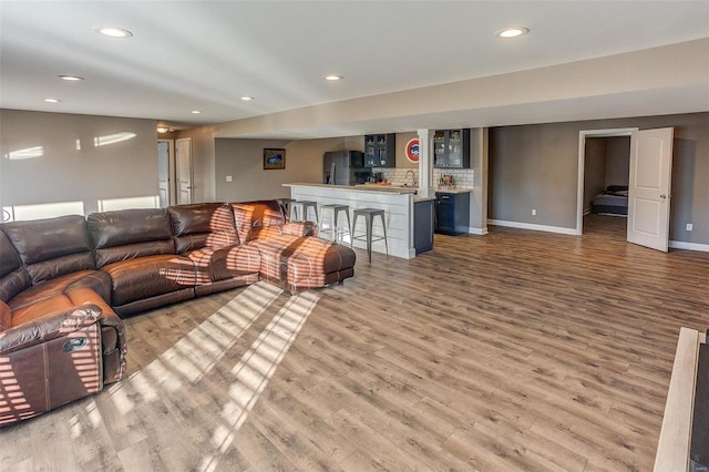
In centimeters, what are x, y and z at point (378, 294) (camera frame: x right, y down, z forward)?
(26, 64, 474)

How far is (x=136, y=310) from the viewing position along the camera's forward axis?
407 cm

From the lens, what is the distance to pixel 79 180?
296 inches

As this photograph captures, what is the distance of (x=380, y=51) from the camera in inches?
141

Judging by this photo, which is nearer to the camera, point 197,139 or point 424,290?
point 424,290

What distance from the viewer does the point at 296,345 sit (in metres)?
3.43

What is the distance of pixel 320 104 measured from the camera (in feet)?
21.2

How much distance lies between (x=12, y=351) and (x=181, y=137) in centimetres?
896

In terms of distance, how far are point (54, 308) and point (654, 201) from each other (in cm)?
786

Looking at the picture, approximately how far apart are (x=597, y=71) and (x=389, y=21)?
2191 millimetres

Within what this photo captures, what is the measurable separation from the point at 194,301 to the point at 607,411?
371 cm

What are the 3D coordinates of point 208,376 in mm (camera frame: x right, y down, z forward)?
(-998, 960, 2963)

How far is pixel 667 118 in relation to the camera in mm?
6906

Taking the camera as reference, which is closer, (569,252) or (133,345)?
(133,345)

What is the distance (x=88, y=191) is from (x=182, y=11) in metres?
6.22

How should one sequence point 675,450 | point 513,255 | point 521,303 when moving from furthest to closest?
point 513,255, point 521,303, point 675,450

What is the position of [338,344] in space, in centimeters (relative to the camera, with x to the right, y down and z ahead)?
(-13, 86, 346)

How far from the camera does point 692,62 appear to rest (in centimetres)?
338

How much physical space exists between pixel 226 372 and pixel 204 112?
541cm

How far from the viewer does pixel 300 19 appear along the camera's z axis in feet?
9.11

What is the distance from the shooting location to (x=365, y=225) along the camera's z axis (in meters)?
7.15

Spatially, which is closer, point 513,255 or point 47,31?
point 47,31

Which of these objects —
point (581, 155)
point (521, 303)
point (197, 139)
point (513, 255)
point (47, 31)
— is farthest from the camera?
point (197, 139)
